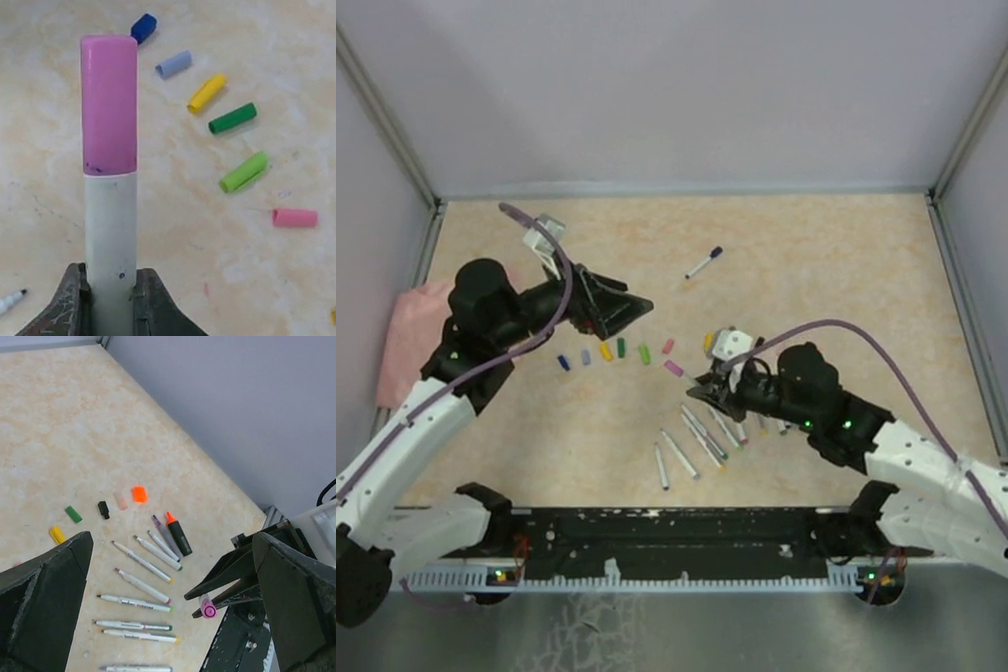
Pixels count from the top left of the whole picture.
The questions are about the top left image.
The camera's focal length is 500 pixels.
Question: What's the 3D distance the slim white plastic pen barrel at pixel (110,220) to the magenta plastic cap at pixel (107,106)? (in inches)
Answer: 1.1 inches

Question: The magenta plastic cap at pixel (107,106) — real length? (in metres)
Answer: 0.030 metres

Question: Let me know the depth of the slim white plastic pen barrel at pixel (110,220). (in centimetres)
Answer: 11.8 centimetres

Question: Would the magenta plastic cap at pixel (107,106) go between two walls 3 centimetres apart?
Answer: Yes

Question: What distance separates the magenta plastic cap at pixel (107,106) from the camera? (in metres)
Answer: 0.109 metres

